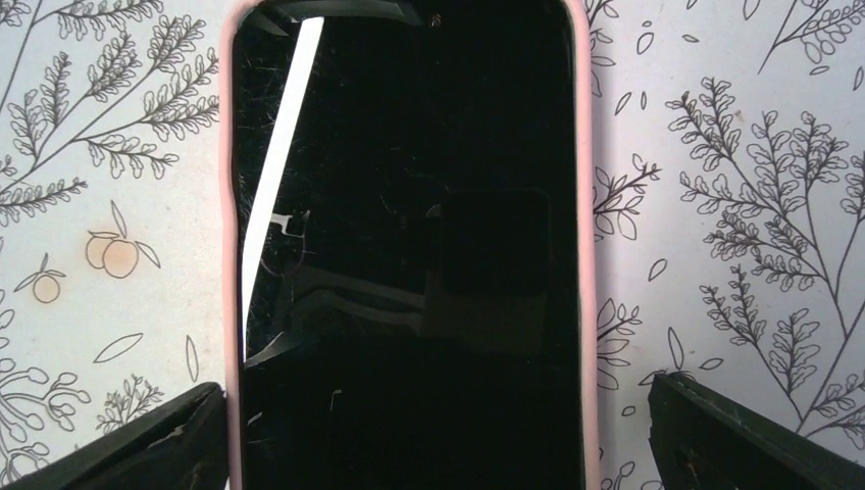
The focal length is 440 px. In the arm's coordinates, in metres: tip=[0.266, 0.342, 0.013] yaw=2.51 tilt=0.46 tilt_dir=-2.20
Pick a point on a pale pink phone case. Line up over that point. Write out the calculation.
Pale pink phone case: pixel (583, 203)
Going straight down, the gripper lands at: (443, 404)
Offset right in the picture: about 0.030 m
Offset up in the picture: about 0.043 m
Picture right, in the arm's axes = (cos(yaw), sin(yaw)) = (cos(2.51), sin(2.51)) = (-0.807, 0.590)
Picture up, in the arm's axes = (-sin(yaw), cos(yaw)) = (-0.590, -0.807)
Move = offset right * picture right + offset up * picture up = 0.030 * (-0.807, 0.590) + 0.043 * (-0.590, -0.807) = (-0.050, -0.017) m
New position = tip + move = (0.266, 0.342) + (-0.050, -0.017) = (0.216, 0.325) m
Length of the move = sqrt((-0.050)^2 + (-0.017)^2) = 0.053 m
Lined up already (within 0.02 m)? 0.053 >= 0.02, so no
